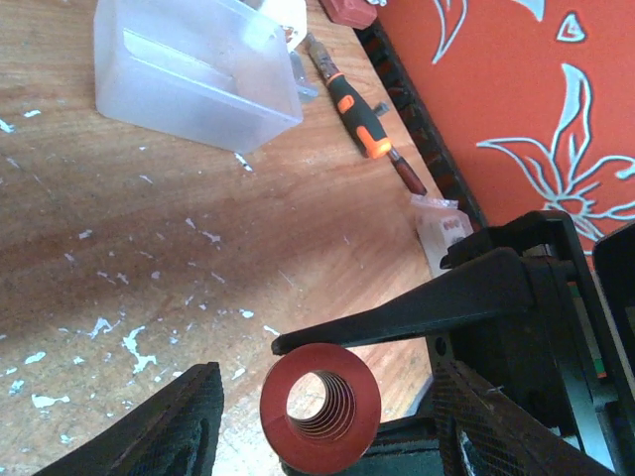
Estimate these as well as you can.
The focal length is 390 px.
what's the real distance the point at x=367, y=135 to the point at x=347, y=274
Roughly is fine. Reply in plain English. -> That's roughly 192mm.
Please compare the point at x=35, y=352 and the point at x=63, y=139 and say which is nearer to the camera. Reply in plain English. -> The point at x=35, y=352 is closer.
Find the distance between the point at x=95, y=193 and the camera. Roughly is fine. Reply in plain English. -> 253mm or so.
